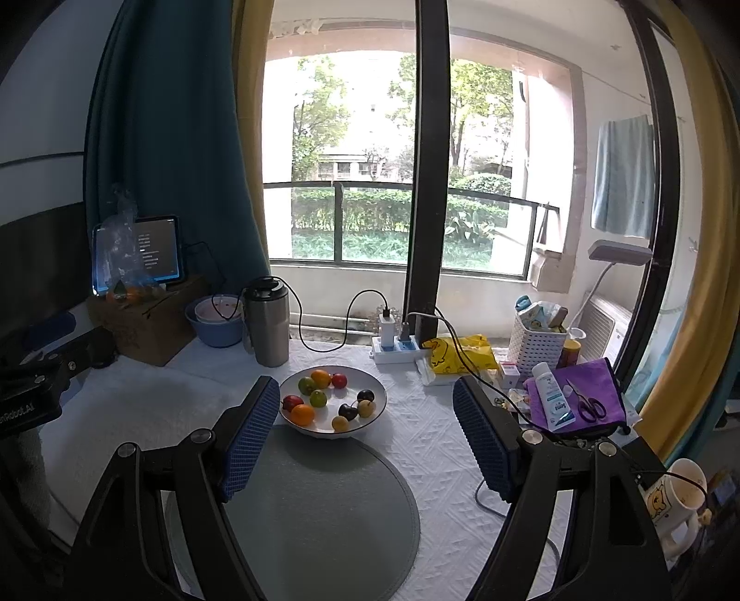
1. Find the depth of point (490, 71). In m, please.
1.48 metres.
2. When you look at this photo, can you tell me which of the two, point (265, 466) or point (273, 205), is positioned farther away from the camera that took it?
Point (273, 205).
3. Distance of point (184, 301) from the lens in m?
0.56 metres.
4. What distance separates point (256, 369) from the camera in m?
0.54 metres.
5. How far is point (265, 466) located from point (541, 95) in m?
2.45 metres.
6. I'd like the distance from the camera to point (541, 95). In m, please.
1.36 metres.
